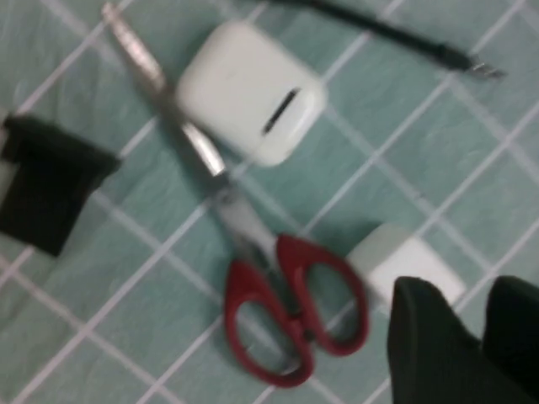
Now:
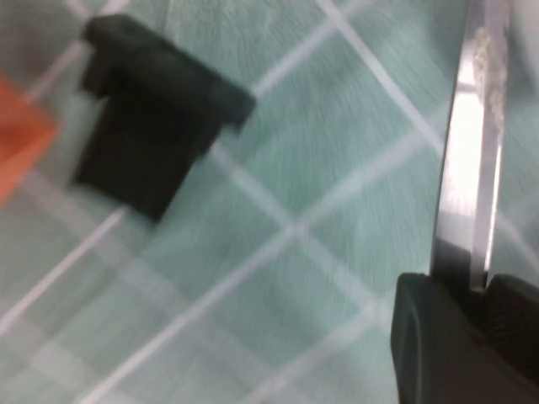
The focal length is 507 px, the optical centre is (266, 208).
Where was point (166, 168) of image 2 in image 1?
[61, 211]
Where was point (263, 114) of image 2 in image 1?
[130, 169]
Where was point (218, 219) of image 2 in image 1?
[104, 247]
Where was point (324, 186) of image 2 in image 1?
[179, 215]
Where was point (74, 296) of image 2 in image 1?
out of view
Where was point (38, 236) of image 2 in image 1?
out of view
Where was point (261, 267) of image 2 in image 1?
[140, 280]
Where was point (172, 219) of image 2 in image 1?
[69, 251]
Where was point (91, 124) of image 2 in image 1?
[3, 185]
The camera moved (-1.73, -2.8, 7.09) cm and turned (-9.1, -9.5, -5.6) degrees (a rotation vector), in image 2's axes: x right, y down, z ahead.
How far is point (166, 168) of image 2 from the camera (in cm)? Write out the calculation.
In image 1: (61, 211)
Lens distortion: small
Corrected for the turn = (61, 211) rotated by (9.1, 9.5, 5.6) degrees = (156, 116)
Parallax in y = 116 - 168 = -52 px
Pixels from centre = 116 - 208 = -92 px
Depth = (focal length × move down - pixels from centre × move ahead) / parallax = (507 × (-2.8) - (-92) × 7.09) / (-52) = (-1419.6 - (-652.28)) / (-52) = -767.32 / (-52) = 14.8 cm
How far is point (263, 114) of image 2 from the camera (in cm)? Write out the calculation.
In image 1: (130, 169)
Lens distortion: small
Corrected for the turn = (130, 169) rotated by (9.1, 9.5, 5.6) degrees = (223, 80)
Parallax in x = 223 - 263 = -40 px
Pixels from centre = 223 - 266 = -43 px
Depth = (focal length × move right - pixels from centre × move ahead) / parallax = (507 × (-1.73) - (-43) × 7.09) / (-40) = (-877.11 - (-304.87)) / (-40) = -572.24 / (-40) = 14.3 cm
